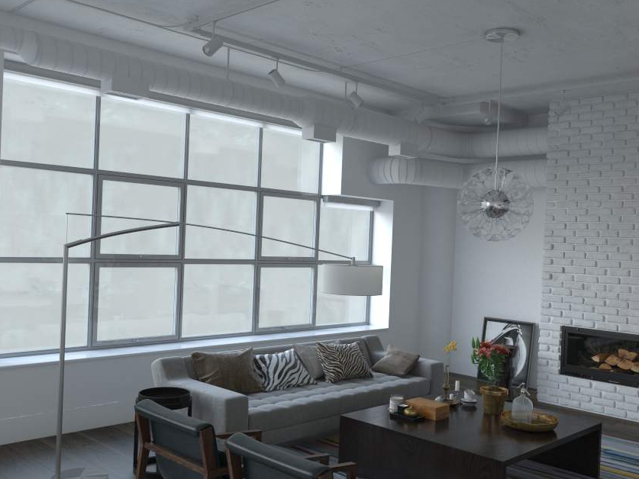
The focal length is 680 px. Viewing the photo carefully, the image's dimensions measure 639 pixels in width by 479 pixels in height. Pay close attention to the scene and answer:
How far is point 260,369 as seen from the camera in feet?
18.4

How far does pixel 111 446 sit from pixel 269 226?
72.5 feet

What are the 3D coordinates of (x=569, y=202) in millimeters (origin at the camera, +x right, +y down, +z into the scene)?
(2603, -386, 6969)

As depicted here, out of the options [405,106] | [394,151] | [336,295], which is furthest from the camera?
[336,295]

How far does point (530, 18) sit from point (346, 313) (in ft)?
85.7

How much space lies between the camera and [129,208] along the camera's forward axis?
72.9 feet

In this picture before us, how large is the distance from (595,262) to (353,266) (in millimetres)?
3357

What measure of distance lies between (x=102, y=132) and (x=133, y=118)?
1277 mm

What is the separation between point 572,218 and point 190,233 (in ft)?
59.8

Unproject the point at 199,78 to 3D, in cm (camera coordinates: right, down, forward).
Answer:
(-96, -128, 547)

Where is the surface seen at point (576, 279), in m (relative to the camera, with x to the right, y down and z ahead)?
(2.65, 0.41, 6.88)

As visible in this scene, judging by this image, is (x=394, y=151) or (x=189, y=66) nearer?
(x=189, y=66)

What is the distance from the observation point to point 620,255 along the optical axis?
21.5 feet

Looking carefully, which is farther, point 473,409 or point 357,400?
point 357,400

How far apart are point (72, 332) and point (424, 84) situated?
52.5ft

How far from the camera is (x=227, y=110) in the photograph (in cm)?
680

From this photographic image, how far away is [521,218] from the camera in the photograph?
5.06 metres

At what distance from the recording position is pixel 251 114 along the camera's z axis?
701cm

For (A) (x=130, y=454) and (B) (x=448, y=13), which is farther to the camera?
(A) (x=130, y=454)

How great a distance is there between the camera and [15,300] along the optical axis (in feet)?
60.1

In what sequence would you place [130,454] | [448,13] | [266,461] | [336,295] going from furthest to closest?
1. [336,295]
2. [130,454]
3. [448,13]
4. [266,461]

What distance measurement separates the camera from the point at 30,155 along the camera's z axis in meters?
18.7

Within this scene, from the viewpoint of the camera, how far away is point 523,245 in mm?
7982
